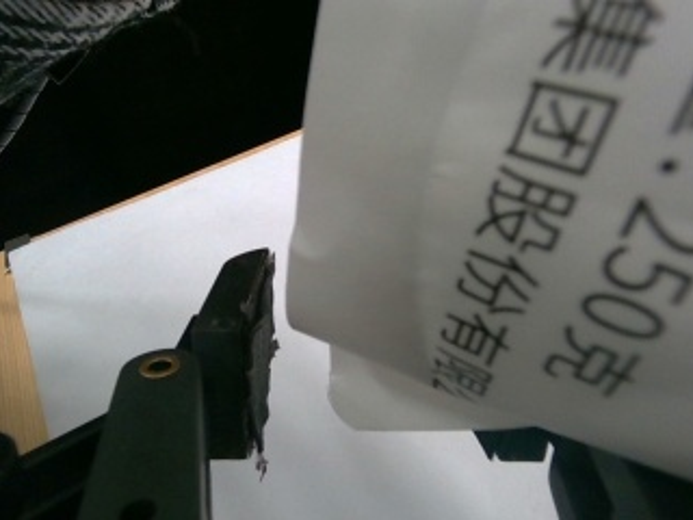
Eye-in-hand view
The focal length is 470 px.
Distance of the surface at <644, 63> from the lens? [centimeters] Number only.
4.2
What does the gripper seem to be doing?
It seems to be gripping or reaching for an item with its jaws on either side.
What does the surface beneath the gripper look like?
It is a flat white surface with a light wood-coloured edge.
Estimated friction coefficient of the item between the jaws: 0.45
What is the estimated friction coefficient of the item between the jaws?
Its estimated friction coefficient is 0.45.
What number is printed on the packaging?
The number 250 is printed on it.
Of the two, the surface at <525, 40> and the surface at <330, 473>, which one is farther back?
surface at <330, 473>
